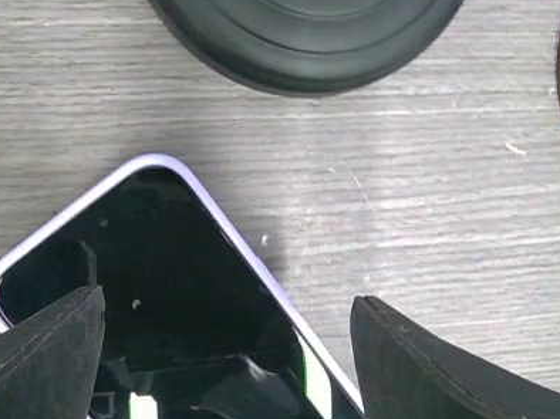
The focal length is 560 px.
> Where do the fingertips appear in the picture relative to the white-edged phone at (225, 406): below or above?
above
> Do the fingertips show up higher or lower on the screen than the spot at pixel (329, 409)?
higher
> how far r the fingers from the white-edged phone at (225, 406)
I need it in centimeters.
approximately 4.7 centimeters
